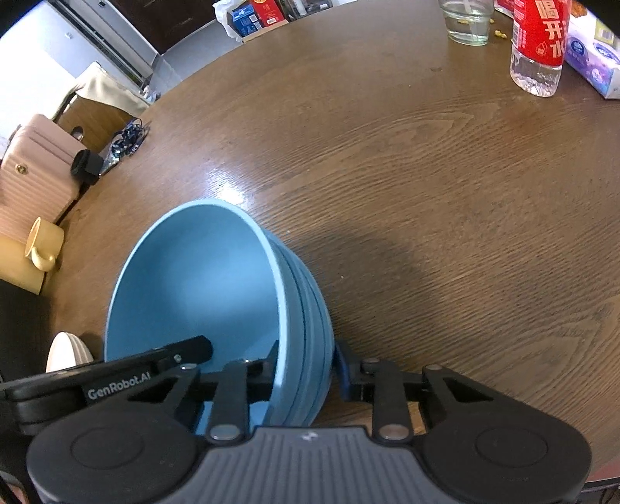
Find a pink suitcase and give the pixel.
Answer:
(35,170)

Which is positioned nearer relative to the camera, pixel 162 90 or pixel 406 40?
pixel 406 40

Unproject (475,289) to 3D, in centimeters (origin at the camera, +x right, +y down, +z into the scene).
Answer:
(11.6, 0.8, 18.1)

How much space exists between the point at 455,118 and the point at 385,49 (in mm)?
169

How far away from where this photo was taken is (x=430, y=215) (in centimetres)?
20.8

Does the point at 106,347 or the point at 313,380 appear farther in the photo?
the point at 106,347

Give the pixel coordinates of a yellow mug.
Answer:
(42, 248)

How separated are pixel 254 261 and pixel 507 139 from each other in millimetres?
250

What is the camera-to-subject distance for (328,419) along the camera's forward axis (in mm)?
190

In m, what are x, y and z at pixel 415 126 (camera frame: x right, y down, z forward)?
(0.100, -0.145, 0.235)

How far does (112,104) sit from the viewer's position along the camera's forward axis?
507 mm

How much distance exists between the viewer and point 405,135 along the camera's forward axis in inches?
9.30

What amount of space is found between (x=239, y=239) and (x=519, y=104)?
0.31 m

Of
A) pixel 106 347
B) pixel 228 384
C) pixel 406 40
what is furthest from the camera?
pixel 406 40

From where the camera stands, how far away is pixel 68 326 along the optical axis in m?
0.35

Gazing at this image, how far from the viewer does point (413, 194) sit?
0.22 metres

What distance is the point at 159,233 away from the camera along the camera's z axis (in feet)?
0.49

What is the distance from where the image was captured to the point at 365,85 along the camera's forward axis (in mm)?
273

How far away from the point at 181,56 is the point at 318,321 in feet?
13.48
